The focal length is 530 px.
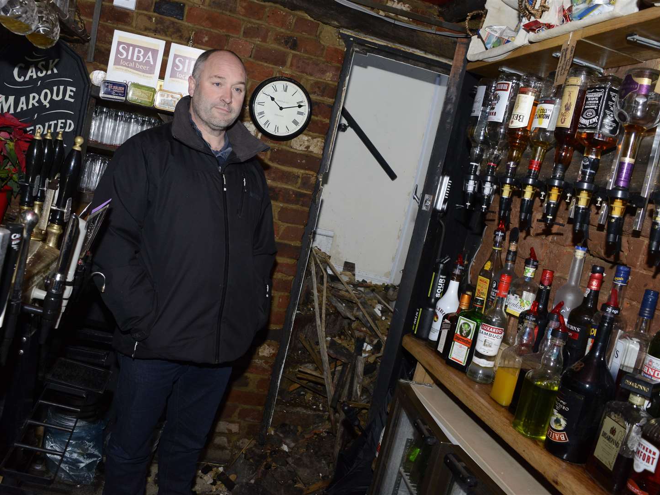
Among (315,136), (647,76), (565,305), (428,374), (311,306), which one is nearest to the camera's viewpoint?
(647,76)

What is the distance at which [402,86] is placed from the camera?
477 centimetres

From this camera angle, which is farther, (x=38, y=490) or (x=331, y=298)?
(x=331, y=298)

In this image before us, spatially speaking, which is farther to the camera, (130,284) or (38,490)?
(38,490)

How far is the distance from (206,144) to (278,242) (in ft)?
3.21

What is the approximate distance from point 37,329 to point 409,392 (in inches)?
48.5

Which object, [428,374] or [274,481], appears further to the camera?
[274,481]

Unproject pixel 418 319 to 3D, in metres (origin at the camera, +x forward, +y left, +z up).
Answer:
(2.31, -0.38, -0.31)

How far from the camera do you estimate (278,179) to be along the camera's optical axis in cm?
290

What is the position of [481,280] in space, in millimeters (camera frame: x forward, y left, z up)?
(2059, -582, -128)

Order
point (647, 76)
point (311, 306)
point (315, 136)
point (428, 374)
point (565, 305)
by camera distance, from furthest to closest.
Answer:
point (311, 306), point (315, 136), point (428, 374), point (565, 305), point (647, 76)

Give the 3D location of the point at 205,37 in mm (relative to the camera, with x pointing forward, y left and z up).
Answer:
(2694, 633, 1066)

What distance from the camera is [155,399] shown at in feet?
6.74

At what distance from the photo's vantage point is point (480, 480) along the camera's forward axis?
1.35 m

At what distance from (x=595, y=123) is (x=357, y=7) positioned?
1.66 metres

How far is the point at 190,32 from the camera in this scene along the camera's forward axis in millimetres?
2679

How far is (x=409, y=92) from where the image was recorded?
15.7 ft

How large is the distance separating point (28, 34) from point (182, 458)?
175cm

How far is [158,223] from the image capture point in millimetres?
1970

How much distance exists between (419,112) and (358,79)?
24.9 inches

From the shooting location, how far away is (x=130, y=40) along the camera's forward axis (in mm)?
2613

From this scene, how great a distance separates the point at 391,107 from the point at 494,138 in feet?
9.22

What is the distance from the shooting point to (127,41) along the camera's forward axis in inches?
103
